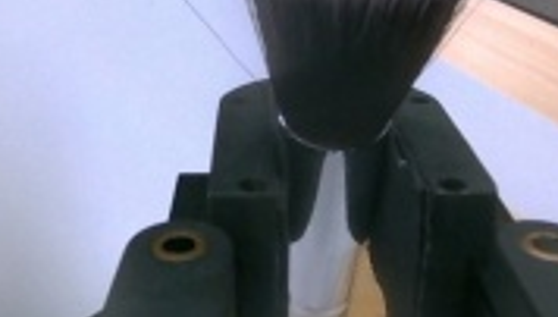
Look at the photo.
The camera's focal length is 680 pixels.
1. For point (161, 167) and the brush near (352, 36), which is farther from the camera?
Point (161, 167)
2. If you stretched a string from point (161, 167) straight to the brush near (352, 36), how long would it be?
Approx. 27.6 centimetres
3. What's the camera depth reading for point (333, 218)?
Approx. 9.2 centimetres
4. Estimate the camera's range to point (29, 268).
Approx. 29.7 centimetres
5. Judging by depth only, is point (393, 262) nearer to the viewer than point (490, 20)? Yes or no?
Yes
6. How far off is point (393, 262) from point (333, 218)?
Approx. 1.0 centimetres
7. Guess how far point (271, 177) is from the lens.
Approx. 8.0 centimetres
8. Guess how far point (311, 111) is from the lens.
Approx. 8.0 centimetres
